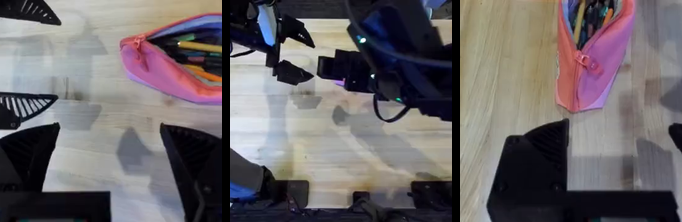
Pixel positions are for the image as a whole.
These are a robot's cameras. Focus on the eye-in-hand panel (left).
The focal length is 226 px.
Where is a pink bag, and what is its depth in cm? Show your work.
Location: (178, 77)
Endpoints: (203, 103), (205, 13)
Size in pixels = sqrt((205 - 203)^2 + (103 - 13)^2) = 90 px
True size: about 11.5 cm
Depth = focal length * true size / size in pixels = 226 * 11.5 / 90 = 28.9 cm
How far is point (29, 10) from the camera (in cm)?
27.3
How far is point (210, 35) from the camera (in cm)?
32.7
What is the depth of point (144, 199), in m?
0.367
